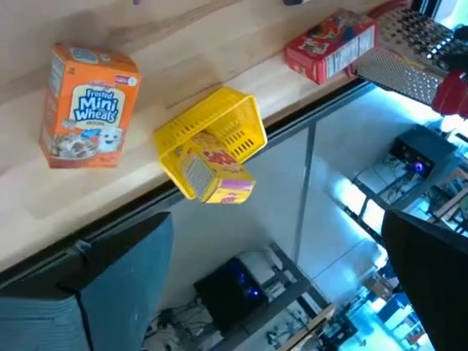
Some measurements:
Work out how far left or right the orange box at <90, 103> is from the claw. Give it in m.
Should be 0.176 meters left.
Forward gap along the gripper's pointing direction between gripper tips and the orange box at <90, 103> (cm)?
22.2 centimeters more.
